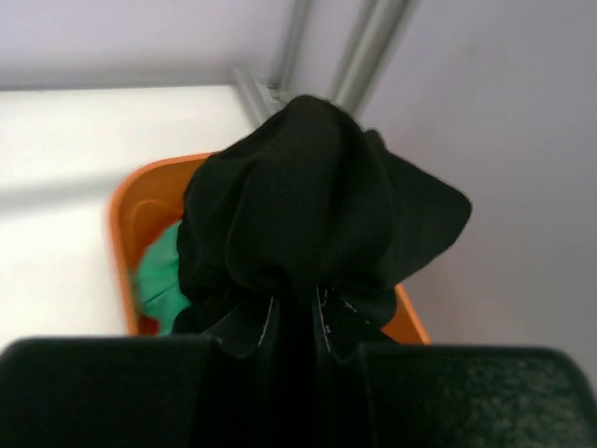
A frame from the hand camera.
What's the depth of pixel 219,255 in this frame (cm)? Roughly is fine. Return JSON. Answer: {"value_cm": 13}
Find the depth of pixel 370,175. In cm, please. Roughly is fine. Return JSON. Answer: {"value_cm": 13}
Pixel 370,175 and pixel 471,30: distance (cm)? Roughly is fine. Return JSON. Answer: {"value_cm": 34}
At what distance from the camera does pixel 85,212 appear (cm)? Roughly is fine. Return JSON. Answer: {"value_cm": 53}
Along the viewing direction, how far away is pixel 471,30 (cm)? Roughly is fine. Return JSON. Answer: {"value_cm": 37}
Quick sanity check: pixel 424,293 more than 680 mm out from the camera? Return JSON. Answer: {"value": false}
